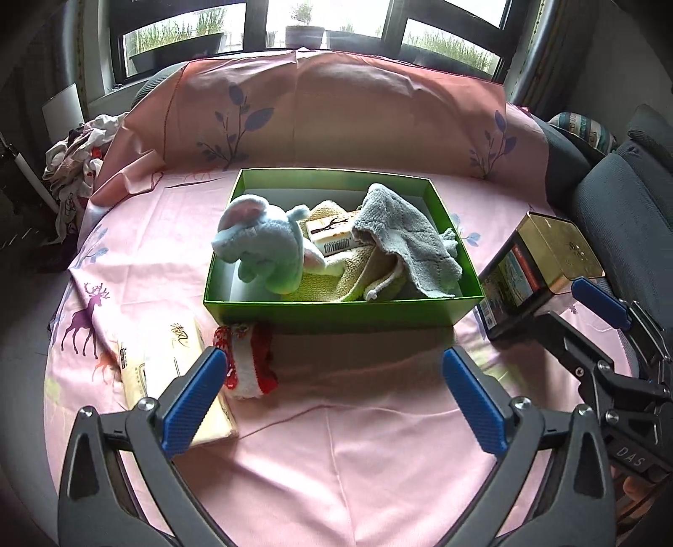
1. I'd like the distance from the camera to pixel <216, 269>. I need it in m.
Roughly 0.231 m.
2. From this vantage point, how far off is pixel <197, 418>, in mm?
Around 74 mm.
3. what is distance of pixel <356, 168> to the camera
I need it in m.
Close to 0.477 m.
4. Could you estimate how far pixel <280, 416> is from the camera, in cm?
21.4 cm from the camera.
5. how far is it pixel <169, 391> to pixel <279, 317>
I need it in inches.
It's about 6.2 in.
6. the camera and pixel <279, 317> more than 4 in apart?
Yes
